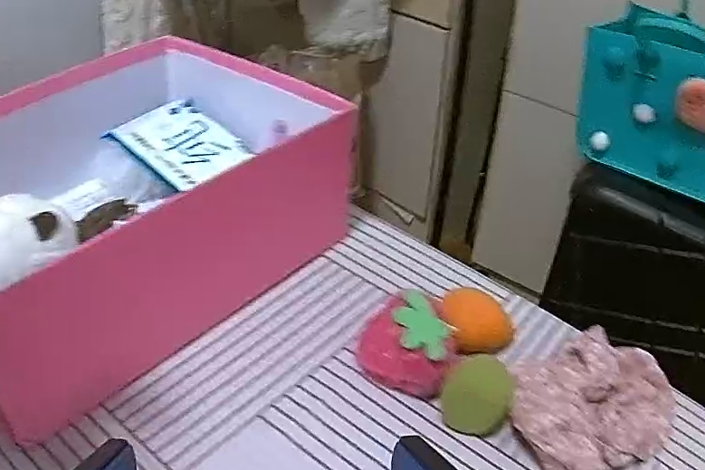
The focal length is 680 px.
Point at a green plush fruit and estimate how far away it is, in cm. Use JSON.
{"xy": [477, 392], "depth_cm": 35.7}
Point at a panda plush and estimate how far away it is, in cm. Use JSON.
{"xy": [23, 232], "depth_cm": 40.1}
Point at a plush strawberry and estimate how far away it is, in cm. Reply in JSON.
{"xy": [403, 350], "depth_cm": 37.8}
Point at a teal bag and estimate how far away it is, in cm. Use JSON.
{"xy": [692, 110], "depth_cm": 68.4}
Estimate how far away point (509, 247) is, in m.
1.238
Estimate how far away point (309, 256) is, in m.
0.481
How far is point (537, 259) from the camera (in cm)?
120.4
